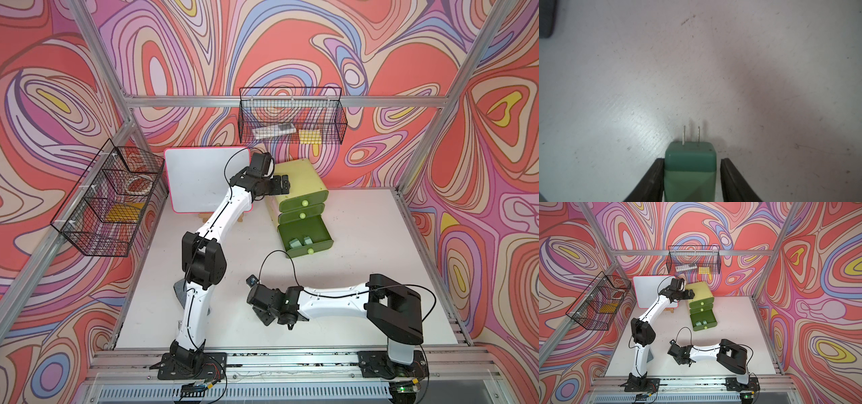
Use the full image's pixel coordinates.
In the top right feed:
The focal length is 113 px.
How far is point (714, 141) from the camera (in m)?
0.11
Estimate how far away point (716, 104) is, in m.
0.11
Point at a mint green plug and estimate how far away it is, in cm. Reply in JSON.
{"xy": [689, 175], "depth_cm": 7.8}
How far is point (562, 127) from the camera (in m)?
0.11
